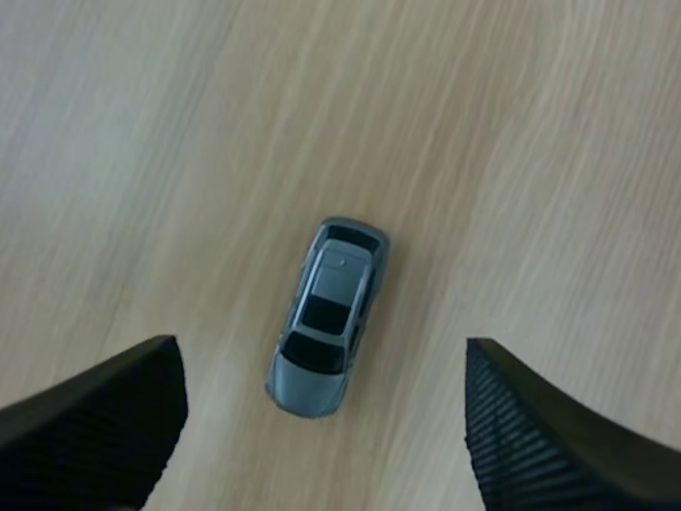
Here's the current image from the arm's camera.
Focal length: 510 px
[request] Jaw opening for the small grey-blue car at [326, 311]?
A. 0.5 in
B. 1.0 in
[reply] B. 1.0 in
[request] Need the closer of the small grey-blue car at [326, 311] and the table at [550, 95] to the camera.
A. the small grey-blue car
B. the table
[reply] A. the small grey-blue car
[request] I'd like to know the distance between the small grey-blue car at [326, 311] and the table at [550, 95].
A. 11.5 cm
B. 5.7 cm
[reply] A. 11.5 cm
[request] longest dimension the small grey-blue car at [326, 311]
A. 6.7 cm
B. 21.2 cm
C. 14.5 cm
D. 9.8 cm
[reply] A. 6.7 cm
